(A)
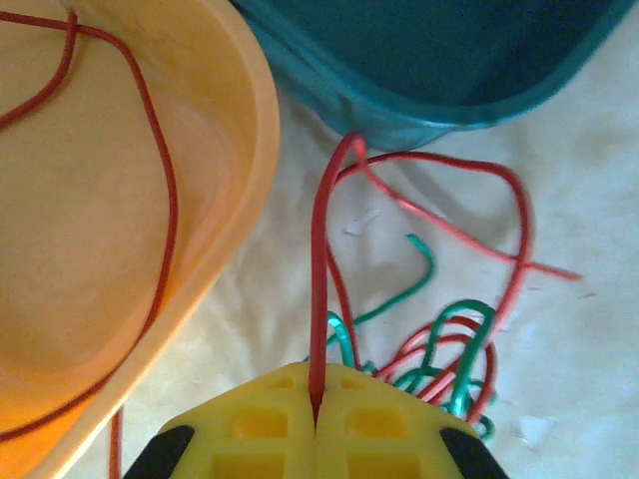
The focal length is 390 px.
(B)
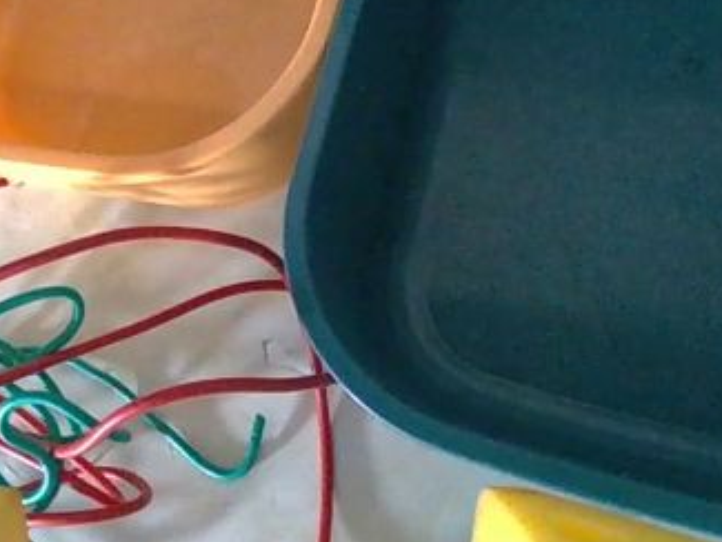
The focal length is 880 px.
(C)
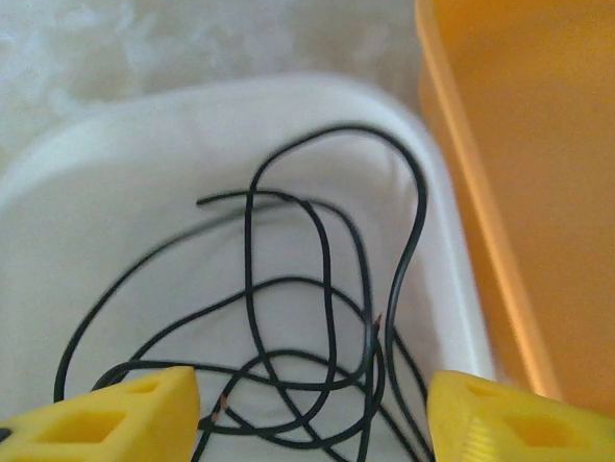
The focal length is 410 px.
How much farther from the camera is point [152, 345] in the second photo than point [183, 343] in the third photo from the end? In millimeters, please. 107mm
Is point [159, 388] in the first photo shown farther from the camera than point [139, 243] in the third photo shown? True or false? False
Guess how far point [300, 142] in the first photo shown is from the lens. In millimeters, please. 167mm
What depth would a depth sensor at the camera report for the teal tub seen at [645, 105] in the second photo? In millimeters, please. 252mm
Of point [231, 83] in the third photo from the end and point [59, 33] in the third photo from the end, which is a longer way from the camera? Point [59, 33] in the third photo from the end
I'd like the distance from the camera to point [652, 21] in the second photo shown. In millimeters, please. 258mm
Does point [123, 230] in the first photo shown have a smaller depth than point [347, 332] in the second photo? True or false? True
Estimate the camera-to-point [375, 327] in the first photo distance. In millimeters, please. 164mm
